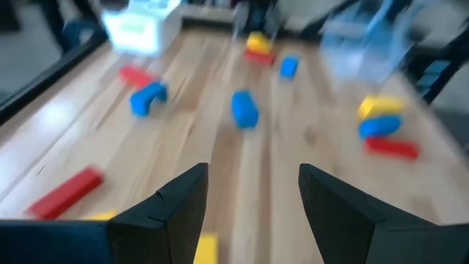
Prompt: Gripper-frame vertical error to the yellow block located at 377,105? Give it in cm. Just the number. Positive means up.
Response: -4.2

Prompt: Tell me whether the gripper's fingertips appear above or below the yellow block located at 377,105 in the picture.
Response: Below.

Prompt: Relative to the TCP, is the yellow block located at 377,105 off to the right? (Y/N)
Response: Y.

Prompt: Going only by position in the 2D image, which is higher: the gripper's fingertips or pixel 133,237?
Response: The gripper's fingertips.

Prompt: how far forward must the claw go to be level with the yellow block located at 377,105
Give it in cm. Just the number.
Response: 32.2

